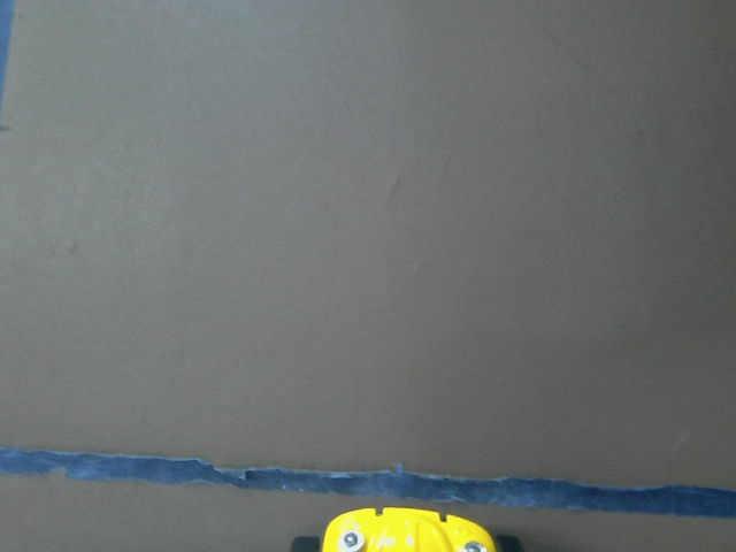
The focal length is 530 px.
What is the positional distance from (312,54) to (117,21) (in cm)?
8.4

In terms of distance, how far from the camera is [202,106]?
214 millimetres

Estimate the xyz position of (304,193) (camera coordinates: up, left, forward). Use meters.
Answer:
(0.033, 0.025, 0.206)

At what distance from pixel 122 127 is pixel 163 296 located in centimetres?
7.2

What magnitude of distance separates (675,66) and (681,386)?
121 millimetres

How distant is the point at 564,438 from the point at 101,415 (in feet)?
0.553

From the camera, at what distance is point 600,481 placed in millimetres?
184

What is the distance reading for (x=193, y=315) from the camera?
20.2 cm

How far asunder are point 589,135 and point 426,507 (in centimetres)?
14.9

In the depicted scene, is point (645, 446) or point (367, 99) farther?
point (367, 99)

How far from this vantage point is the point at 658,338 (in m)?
0.190

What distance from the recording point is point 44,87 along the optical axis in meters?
0.220

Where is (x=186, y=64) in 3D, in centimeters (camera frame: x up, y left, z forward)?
(8.7, 7.4, 21.7)

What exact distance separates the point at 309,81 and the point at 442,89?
0.171 ft

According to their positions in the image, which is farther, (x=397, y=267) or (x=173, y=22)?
(x=173, y=22)

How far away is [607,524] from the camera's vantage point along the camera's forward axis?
182 mm

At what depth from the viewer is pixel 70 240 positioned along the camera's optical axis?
0.210m

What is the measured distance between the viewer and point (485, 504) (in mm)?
186

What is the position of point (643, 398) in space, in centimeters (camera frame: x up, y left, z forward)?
(-4.2, -9.6, 18.7)

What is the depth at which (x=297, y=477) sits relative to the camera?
7.54 inches

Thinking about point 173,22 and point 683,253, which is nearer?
point 683,253
